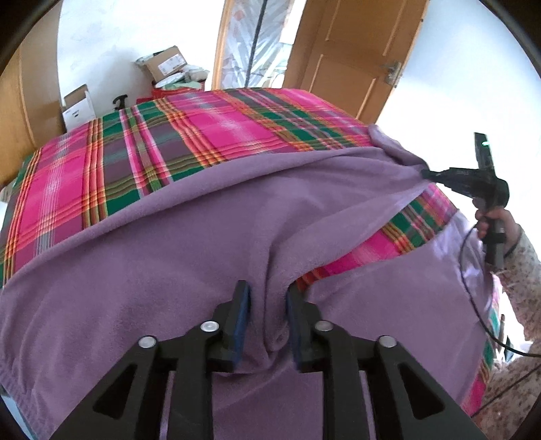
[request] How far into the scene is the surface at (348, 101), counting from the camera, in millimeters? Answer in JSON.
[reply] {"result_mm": 1227}
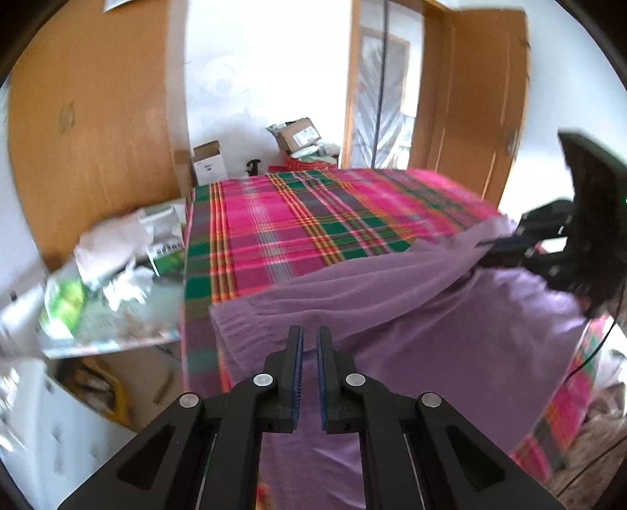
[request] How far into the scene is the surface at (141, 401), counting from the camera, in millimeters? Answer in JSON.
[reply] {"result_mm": 705}
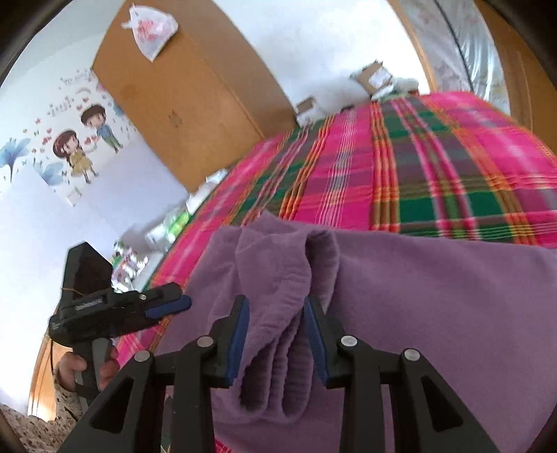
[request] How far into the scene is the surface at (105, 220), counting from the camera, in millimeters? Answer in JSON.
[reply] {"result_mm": 1018}
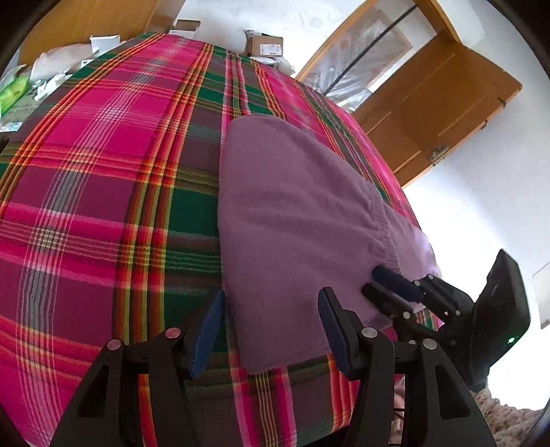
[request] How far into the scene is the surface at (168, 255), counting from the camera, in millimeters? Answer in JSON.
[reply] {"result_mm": 120}
